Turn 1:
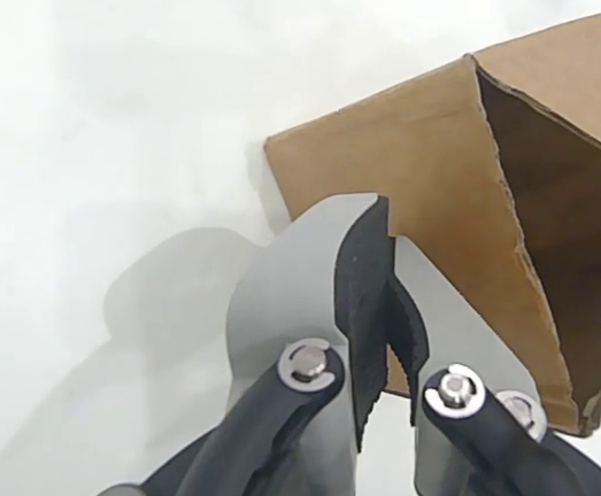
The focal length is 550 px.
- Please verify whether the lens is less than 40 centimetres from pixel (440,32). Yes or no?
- Yes.
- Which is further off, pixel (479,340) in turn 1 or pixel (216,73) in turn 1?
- Pixel (216,73) in turn 1.
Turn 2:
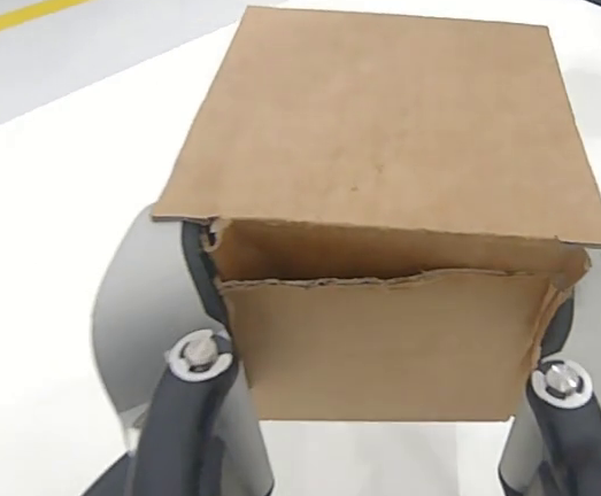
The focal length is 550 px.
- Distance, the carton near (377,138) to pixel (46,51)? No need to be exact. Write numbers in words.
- One hundred eighty-four centimetres.
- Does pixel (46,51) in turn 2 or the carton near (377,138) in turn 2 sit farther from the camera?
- Pixel (46,51) in turn 2.
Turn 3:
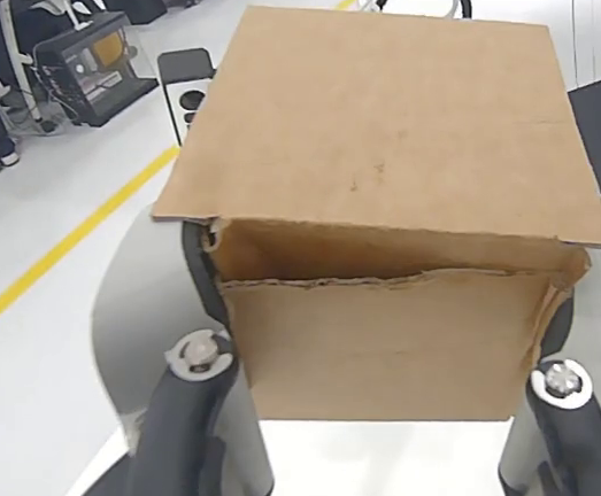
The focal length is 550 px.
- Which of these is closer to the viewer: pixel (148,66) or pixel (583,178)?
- Pixel (583,178).
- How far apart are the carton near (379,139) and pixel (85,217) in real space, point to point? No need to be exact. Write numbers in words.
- Two hundred forty-four centimetres.
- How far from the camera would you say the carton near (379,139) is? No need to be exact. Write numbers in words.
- Eleven centimetres.
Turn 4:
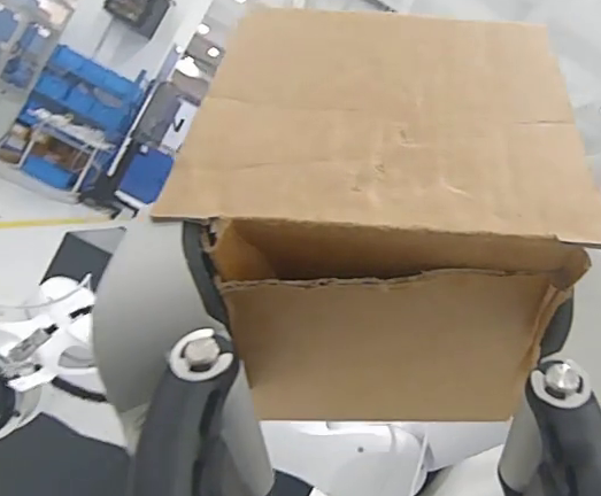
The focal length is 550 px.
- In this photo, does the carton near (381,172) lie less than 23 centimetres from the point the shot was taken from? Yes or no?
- Yes.
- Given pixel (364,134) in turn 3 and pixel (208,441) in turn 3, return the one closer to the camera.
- Pixel (208,441) in turn 3.
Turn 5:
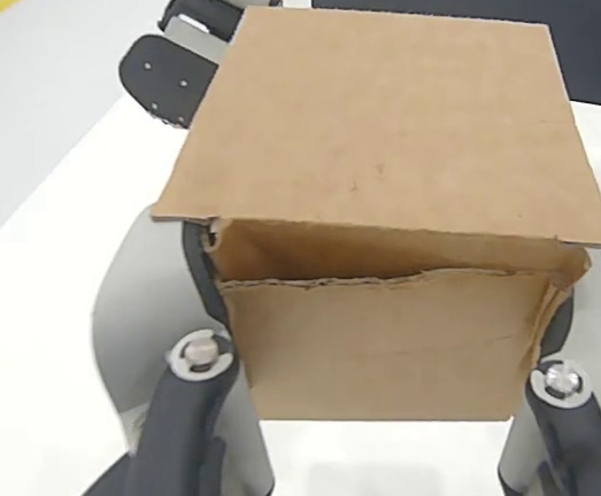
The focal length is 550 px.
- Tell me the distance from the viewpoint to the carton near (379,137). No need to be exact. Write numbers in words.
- Eleven centimetres.
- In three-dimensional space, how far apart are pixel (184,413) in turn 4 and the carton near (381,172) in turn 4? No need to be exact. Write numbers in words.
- Six centimetres.
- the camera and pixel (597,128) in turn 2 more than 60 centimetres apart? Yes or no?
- No.
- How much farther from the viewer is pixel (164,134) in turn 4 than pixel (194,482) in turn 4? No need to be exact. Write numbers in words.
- Seven hundred thirty-eight centimetres.
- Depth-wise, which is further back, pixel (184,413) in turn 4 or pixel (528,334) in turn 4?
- Pixel (528,334) in turn 4.
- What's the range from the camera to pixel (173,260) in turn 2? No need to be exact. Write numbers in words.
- Ten centimetres.
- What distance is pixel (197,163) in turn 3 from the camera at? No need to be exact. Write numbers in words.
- Eleven centimetres.
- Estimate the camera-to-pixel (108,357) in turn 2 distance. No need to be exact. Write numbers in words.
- Nine centimetres.
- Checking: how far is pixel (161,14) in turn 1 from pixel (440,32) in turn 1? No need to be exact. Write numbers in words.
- Eleven centimetres.
